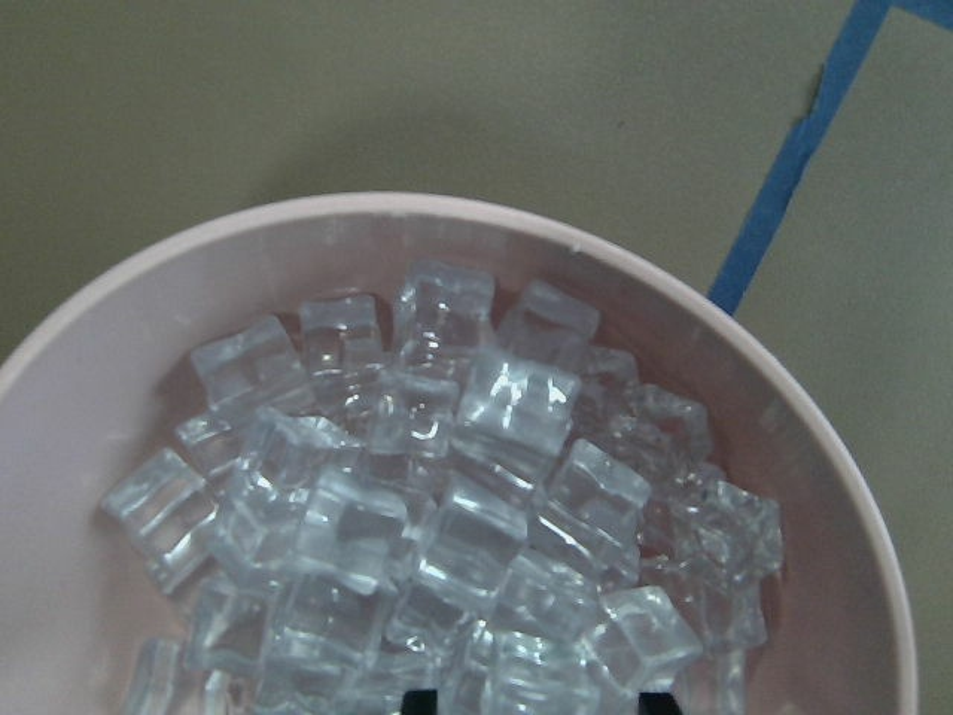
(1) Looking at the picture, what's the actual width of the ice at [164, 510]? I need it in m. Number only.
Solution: 0.024
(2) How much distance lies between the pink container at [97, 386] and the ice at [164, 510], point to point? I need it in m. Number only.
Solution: 0.046
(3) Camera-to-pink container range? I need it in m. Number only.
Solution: 0.156
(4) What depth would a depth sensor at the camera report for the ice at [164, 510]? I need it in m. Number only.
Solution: 0.186
